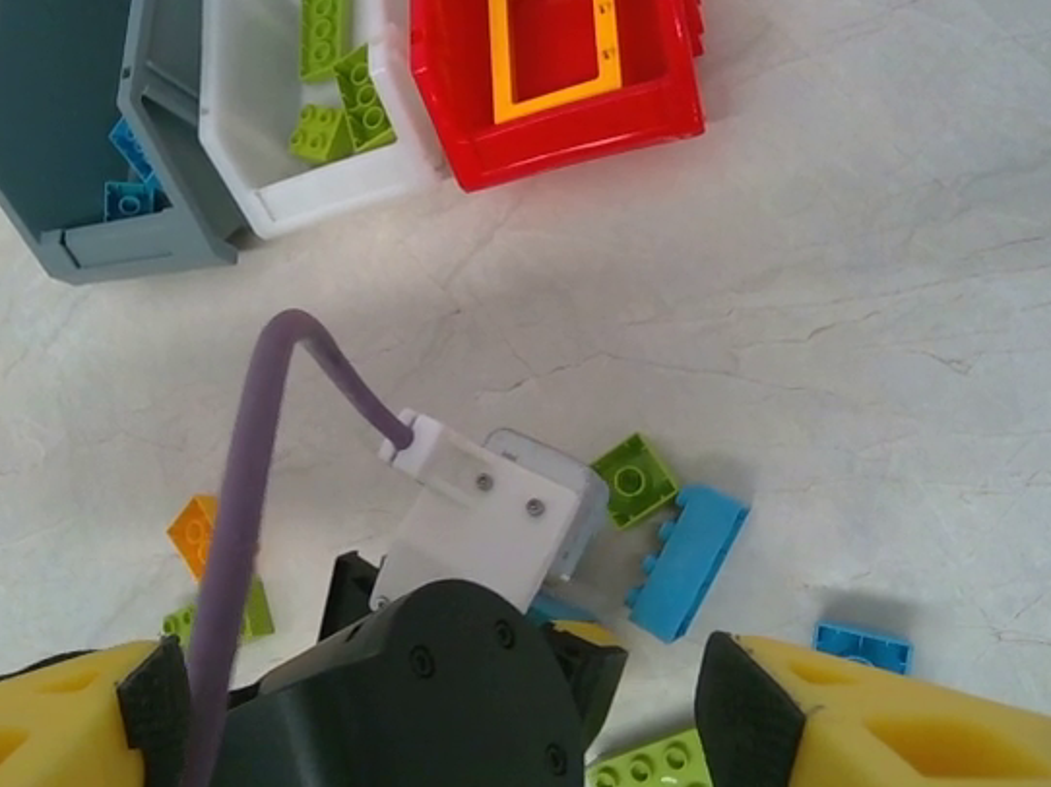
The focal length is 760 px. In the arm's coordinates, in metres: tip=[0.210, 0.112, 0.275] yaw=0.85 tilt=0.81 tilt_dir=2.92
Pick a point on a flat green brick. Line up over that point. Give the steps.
Flat green brick: at (656, 786)
Going straight down, the gripper lands at: (724, 597)
Gap right in the picture ≈ -0.032 m
Gap up in the picture ≈ -0.073 m
Picture right, in the arm's axes = (cos(yaw), sin(yaw)) = (cos(0.85), sin(0.85)) = (0.660, 0.751)
Picture up, in the arm's axes = (-sin(yaw), cos(yaw)) = (-0.751, 0.660)
Move = gap right × picture right + gap up × picture up = -0.032 × (0.660, 0.751) + (-0.073) × (-0.751, 0.660) = (0.034, -0.072) m
Goal = tip + move = (0.210, 0.112) + (0.034, -0.072) = (0.244, 0.040) m
Length of the move = √(0.034² + (-0.072)²) = 0.080 m
Lined up before moving (within 0.02 m)? 0.080 ≥ 0.02, so no
